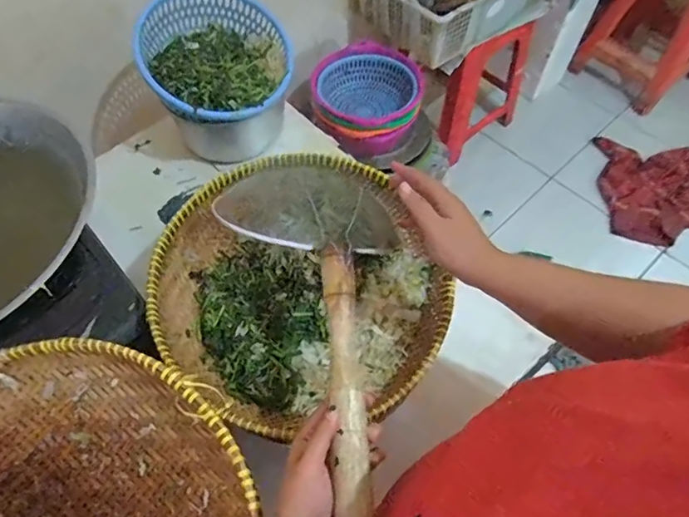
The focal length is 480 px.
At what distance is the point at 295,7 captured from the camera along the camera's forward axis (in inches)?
55.89

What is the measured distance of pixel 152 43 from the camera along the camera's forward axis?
2.644ft

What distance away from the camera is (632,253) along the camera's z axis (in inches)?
68.31

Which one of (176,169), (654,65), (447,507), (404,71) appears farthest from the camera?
(654,65)

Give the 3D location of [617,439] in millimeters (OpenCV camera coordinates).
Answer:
(136, 91, 256)

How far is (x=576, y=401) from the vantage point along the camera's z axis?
0.29m

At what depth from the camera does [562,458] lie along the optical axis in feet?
0.88

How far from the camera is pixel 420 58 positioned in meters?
1.36

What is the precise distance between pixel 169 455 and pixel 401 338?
0.31 m

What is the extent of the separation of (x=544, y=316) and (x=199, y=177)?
0.64 m

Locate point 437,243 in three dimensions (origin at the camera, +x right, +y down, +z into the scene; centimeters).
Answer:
(8.7, -1.5, 46.6)

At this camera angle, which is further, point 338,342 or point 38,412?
point 38,412

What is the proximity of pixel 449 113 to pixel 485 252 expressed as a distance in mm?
1320

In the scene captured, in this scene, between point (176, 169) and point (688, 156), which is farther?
point (688, 156)

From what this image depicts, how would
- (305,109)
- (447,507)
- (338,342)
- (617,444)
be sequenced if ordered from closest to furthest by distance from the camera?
1. (617,444)
2. (447,507)
3. (338,342)
4. (305,109)

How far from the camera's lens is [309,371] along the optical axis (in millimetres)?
589

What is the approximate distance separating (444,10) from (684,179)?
111.8 centimetres

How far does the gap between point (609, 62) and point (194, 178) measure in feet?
5.88

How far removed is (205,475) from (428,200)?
0.37m

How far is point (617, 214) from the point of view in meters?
1.72

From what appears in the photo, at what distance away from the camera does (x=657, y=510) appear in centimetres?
22.0

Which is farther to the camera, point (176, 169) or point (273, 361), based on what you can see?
point (176, 169)

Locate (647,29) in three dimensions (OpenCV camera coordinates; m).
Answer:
(1.080, -0.823, 1.833)
